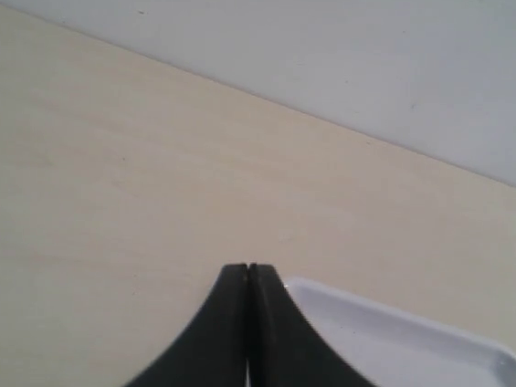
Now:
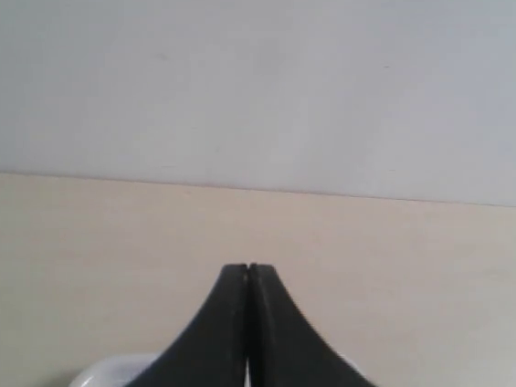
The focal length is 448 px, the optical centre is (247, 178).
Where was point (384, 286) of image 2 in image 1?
out of view
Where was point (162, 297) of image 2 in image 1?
[332, 235]
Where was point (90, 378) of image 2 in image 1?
hidden
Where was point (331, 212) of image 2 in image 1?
[515, 206]
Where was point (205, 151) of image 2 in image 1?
[400, 104]
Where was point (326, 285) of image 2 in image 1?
[499, 281]
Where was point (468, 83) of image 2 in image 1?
out of view
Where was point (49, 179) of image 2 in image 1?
[244, 93]
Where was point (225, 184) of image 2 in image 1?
[406, 144]
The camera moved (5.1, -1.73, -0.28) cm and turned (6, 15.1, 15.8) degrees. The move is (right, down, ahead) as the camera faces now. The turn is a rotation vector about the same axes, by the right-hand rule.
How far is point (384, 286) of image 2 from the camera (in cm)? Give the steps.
Match in image 1: out of view, so can't triangulate
Depth by eye ≈ 41.9 cm
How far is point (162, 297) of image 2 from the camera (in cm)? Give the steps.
Match in image 1: (332, 235)
Lens distortion: small
With the camera's turn undone = (332, 235) rotated by (-6, -15.1, -15.8) degrees = (233, 272)
Parallax in x = 233 − 162 = 71 px
Pixels from centre = 233 − 247 = -14 px
Depth = (focal length × move right − pixels from centre × move ahead) / parallax = (448 × 5.1 − (-14) × (-0.28)) / 71 = (2284.8 − 3.92) / 71 = 2280.88 / 71 = 32.1 cm
